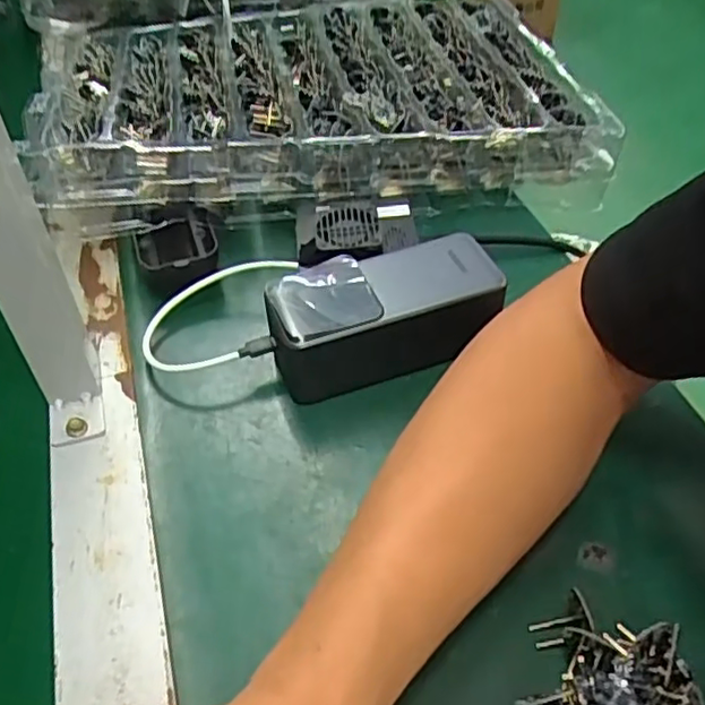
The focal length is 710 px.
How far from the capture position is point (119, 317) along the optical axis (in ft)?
1.487

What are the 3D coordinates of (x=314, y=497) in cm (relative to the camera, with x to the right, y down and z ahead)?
(-2.0, 7.4, 36.2)

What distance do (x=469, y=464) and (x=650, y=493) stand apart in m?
0.121

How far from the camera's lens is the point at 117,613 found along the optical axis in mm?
320

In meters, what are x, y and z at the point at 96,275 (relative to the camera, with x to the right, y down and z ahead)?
(-0.176, -0.053, 0.480)

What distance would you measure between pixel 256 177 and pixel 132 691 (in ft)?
1.017

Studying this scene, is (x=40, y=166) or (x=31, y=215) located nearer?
(x=31, y=215)

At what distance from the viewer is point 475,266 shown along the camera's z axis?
0.404 metres

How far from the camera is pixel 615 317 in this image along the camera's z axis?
31.3 cm

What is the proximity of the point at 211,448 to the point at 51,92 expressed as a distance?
0.978 feet

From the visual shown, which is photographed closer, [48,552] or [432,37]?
[48,552]

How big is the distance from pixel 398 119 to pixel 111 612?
374 millimetres

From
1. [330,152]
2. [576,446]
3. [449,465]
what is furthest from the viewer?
[330,152]

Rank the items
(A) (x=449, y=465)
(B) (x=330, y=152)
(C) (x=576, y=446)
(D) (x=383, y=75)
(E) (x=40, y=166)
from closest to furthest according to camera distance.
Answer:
(A) (x=449, y=465) < (C) (x=576, y=446) < (E) (x=40, y=166) < (B) (x=330, y=152) < (D) (x=383, y=75)

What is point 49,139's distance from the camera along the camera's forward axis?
443mm

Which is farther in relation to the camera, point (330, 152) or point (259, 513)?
point (330, 152)

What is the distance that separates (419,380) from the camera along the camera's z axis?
0.416m

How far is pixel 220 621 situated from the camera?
0.320 m

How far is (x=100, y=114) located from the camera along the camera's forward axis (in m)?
0.485

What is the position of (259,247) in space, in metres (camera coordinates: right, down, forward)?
(-0.065, -0.074, 0.495)

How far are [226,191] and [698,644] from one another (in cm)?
35.4

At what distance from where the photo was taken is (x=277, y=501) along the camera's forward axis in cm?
36.2

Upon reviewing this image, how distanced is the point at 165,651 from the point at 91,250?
290mm
